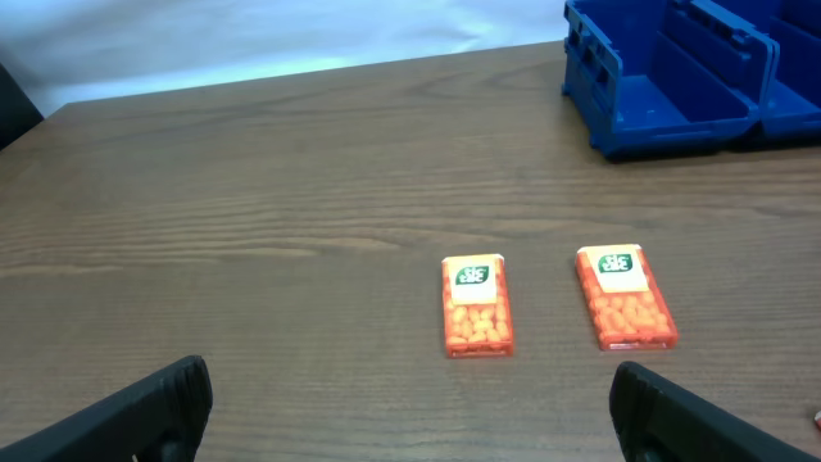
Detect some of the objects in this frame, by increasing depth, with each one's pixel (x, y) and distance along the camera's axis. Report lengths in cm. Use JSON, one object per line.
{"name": "orange tic tac box", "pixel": [627, 309], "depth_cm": 22.3}
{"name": "orange tic tac box", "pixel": [475, 290], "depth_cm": 24.5}
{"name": "blue plastic bin", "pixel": [642, 75], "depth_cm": 41.7}

